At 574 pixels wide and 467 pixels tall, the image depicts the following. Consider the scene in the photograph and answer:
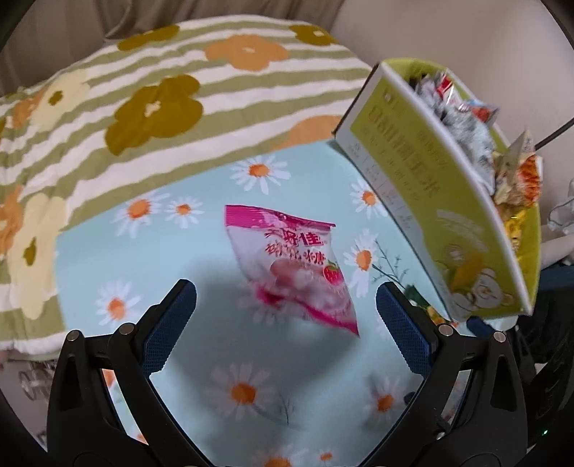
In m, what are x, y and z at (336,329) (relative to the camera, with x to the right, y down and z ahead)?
(0.045, 0.089, 0.187)

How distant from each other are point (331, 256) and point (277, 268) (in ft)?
0.16

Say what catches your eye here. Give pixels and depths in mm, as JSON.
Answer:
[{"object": "striped flower quilt", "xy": [172, 93], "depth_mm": 431}, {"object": "daisy tablecloth", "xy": [186, 259], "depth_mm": 175}, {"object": "pink strawberry candy packet", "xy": [294, 266], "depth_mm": 158}]

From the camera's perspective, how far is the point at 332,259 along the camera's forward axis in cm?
17.6

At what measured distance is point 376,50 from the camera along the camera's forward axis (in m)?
0.75

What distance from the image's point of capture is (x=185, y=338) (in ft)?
0.50

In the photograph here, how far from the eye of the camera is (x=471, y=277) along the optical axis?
16.9 cm

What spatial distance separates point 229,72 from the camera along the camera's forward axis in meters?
0.51

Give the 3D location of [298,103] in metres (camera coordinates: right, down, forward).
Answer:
(0.029, -0.340, 0.515)

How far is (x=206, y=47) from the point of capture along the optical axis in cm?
51.9

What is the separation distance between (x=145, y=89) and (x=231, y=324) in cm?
62.8

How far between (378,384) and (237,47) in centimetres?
91.4

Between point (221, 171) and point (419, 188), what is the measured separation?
0.20 meters

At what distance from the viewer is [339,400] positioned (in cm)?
16.5

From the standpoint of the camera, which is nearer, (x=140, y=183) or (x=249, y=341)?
(x=249, y=341)

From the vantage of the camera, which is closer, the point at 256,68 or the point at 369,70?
the point at 256,68

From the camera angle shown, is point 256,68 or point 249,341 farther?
point 256,68

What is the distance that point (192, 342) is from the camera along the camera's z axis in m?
0.15
